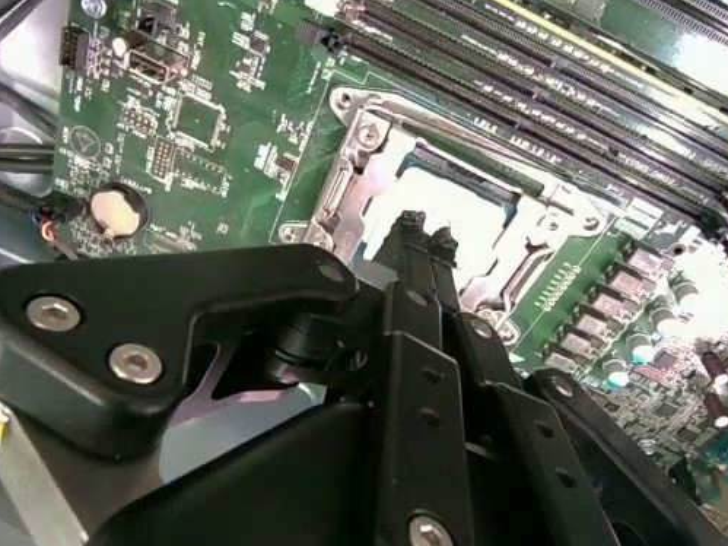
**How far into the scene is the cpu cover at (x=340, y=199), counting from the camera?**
Depth: 20.7 centimeters.

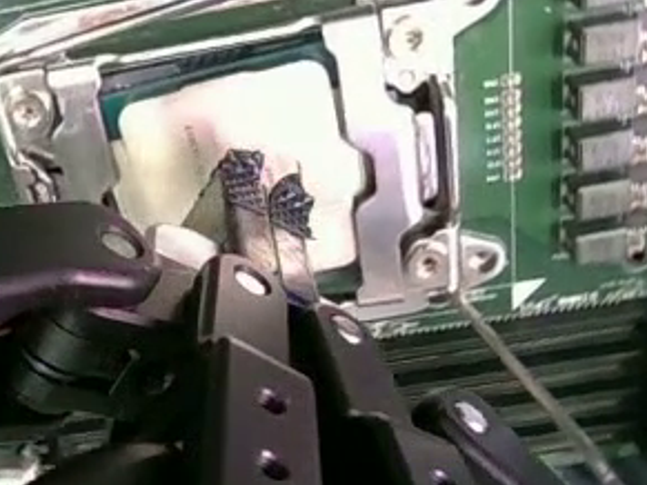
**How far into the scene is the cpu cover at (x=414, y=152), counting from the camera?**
Depth: 16.7 centimeters.

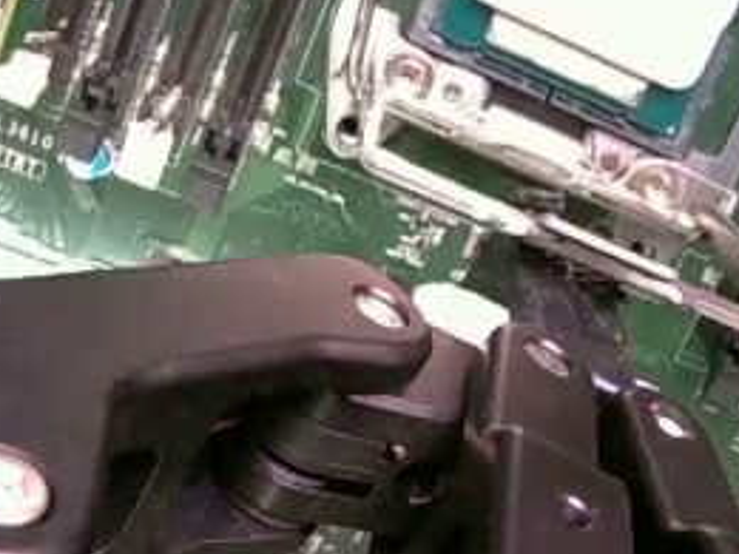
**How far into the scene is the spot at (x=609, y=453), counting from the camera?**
Depth: 12.0 centimeters.

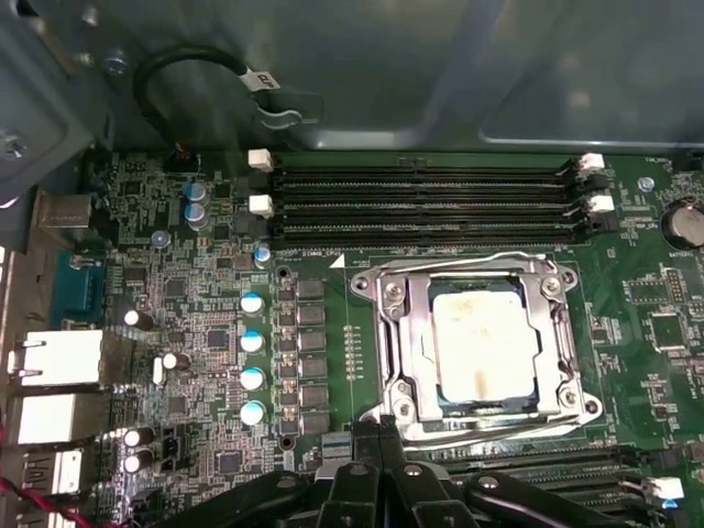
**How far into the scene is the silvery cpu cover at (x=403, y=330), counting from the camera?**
Depth: 17.6 centimeters.

